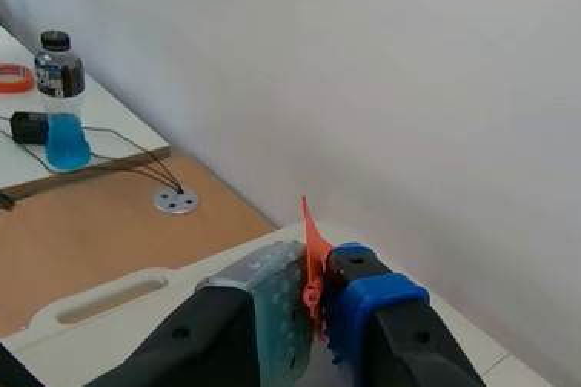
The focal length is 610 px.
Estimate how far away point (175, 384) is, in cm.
8.0
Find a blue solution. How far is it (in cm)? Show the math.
Position in the image: (66, 148)
Endpoints: (67, 114), (67, 169)
Span in pixels = 169 - 114 = 55 px
Real span: about 9.1 cm
Depth = focal length * real span / span in pixels = 610 * 9.1 / 55 = 100.9 cm
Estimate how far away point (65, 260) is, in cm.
86.2
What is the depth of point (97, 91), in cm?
120.9
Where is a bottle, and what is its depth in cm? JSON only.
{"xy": [59, 71], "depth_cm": 89.1}
